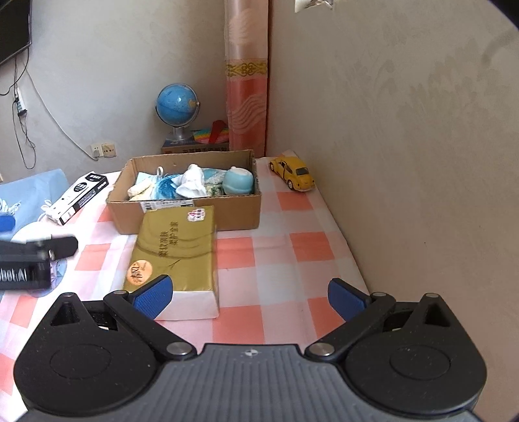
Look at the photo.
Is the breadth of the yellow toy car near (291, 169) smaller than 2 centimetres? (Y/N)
N
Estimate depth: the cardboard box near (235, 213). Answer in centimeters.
33.6 centimetres.
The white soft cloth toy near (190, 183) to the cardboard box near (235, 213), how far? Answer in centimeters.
Around 7.7 centimetres.
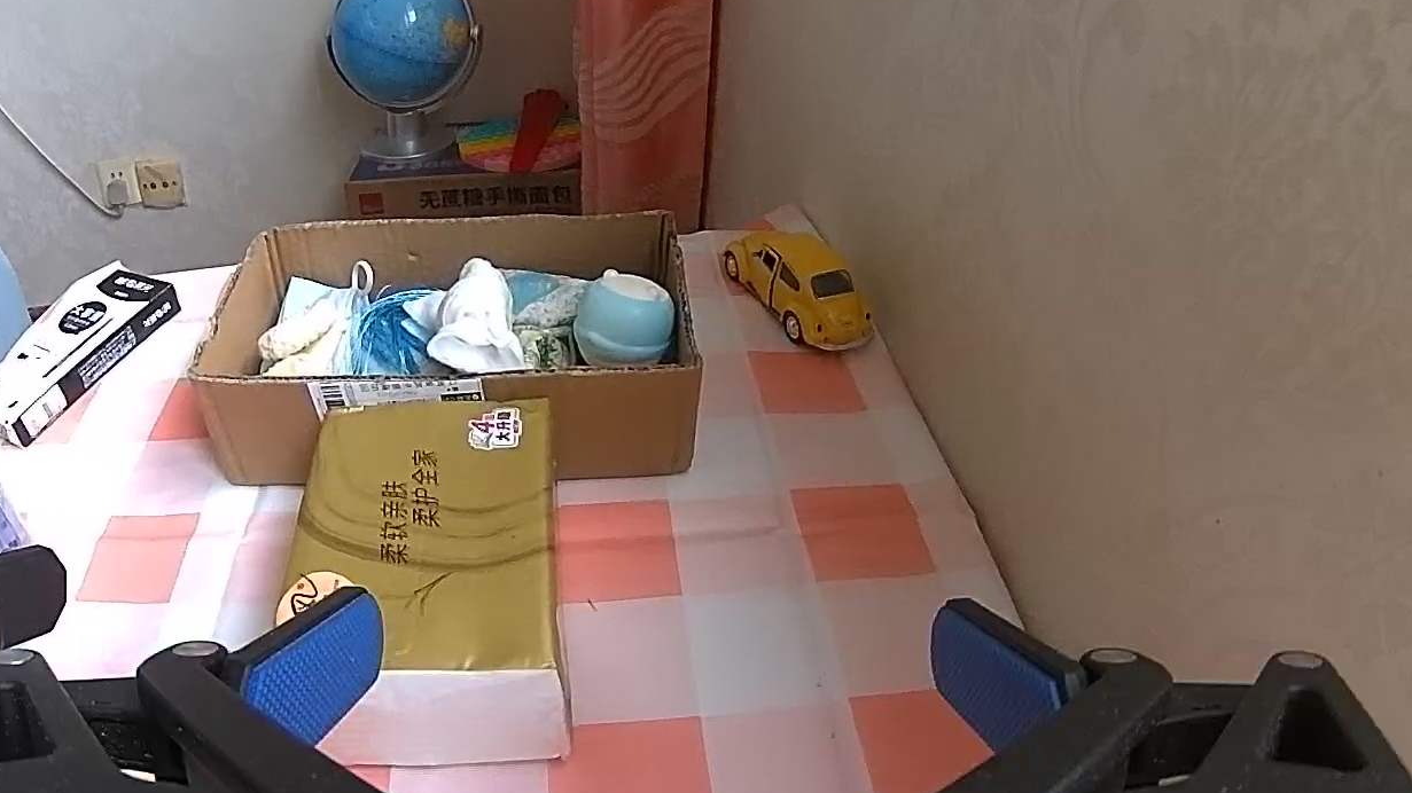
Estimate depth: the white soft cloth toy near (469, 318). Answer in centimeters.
36.9 centimetres.
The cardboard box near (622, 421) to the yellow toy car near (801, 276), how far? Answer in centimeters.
Around 16.4 centimetres.
